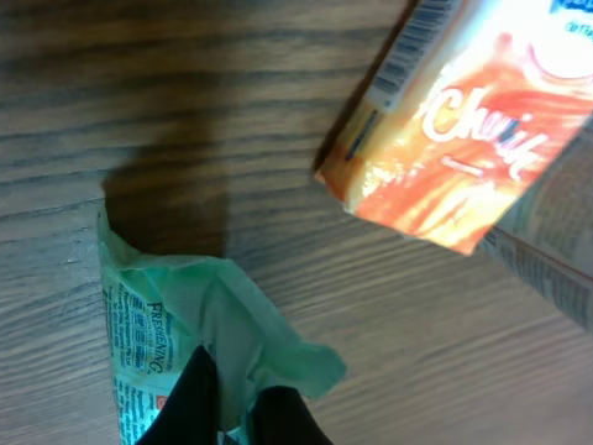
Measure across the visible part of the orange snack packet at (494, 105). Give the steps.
Actual size ≈ 5.3 cm
Edges: (395, 39), (561, 150)
Size in pixels = √((561 − 395)² + (150 − 39)²) = 200 px
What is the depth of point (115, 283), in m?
0.111
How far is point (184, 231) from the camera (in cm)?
12.4
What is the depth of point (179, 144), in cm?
10.9
